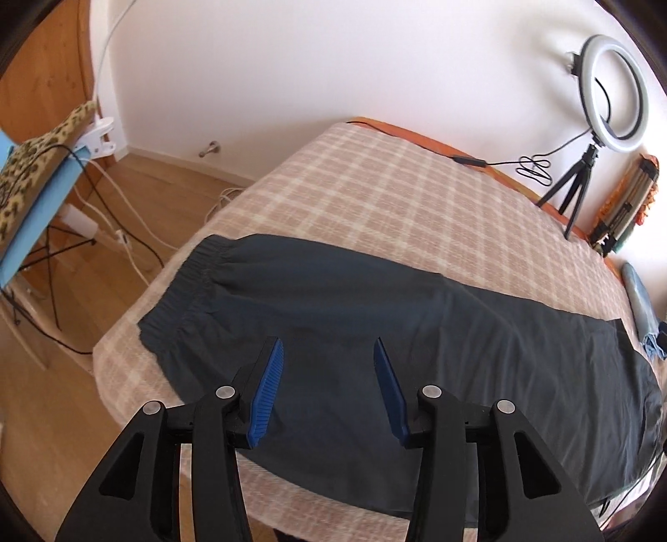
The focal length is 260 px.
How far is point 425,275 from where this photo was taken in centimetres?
22.1

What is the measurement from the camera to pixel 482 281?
236 millimetres

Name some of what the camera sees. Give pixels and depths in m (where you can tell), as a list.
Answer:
- blue chair [47, 204]
- plaid-covered bed [396, 199]: 0.296 m

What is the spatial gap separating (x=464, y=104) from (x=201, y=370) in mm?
597

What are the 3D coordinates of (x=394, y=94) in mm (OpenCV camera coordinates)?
(140, -390, 431)

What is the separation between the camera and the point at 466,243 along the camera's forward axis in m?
0.267

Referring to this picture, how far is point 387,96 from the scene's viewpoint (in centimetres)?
44.2

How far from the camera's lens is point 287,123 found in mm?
594

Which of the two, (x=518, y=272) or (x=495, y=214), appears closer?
(x=518, y=272)

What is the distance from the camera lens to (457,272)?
0.239 metres

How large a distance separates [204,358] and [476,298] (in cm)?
23.4

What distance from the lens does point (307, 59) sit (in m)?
0.430

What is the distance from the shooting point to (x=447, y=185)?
337 millimetres

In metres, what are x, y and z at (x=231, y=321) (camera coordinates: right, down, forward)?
(-0.070, 0.032, 0.174)

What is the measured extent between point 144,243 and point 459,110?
36.80 inches

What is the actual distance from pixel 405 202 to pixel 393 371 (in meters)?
0.254

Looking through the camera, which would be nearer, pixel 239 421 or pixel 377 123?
pixel 239 421

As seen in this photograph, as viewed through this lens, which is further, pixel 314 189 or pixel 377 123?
pixel 377 123
